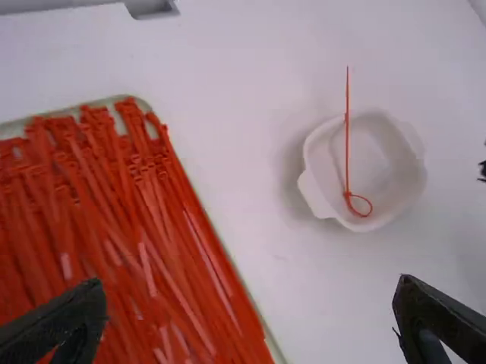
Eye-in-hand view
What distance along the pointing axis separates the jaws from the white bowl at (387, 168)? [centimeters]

34.3 centimeters.

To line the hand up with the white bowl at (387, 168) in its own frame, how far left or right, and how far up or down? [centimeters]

Right: 20.9 centimeters, down: 10.2 centimeters.

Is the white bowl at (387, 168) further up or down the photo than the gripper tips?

Up.

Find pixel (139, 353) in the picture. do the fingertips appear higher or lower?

Higher.

